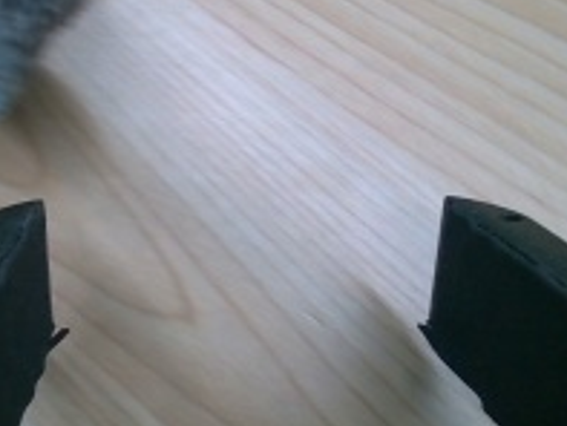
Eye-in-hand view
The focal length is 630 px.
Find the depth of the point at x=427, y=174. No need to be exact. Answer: That's 14 cm.
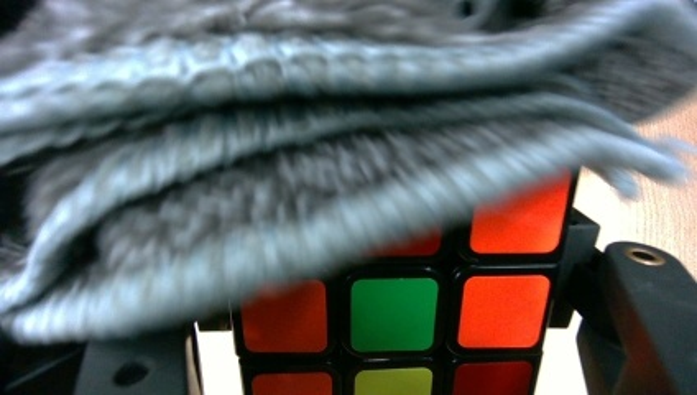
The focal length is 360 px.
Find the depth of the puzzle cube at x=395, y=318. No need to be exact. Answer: That's 7 cm.
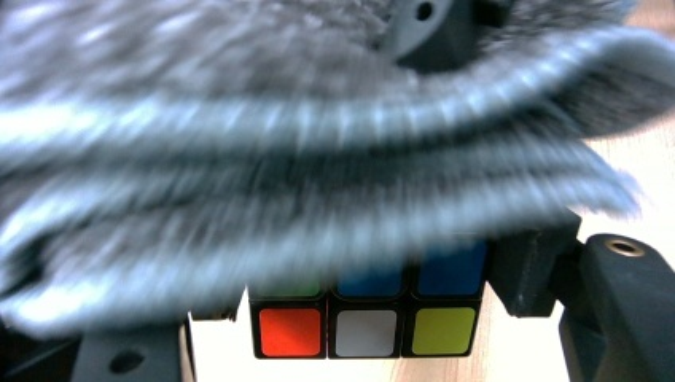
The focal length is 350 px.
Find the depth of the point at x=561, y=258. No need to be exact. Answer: That's 7 cm.
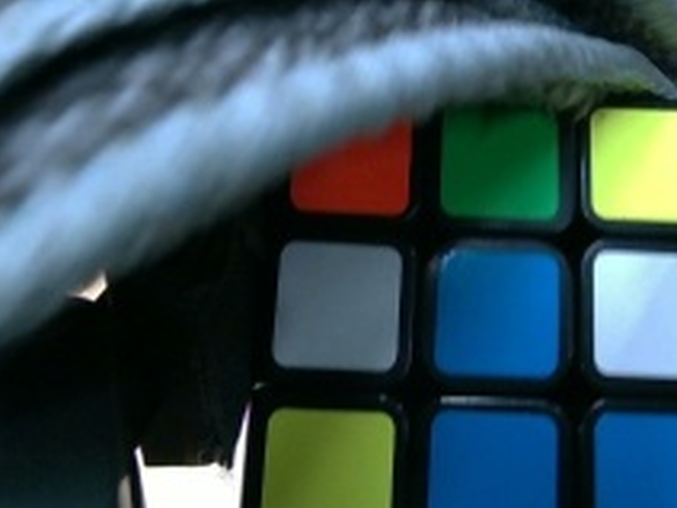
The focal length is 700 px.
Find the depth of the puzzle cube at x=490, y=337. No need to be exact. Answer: That's 8 cm.
